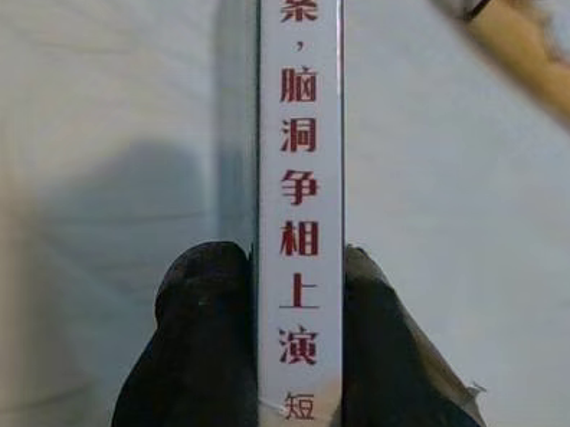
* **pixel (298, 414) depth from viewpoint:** 0.063 metres
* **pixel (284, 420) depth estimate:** 0.063 metres
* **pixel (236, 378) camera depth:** 0.062 metres
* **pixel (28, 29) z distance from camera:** 0.290 metres
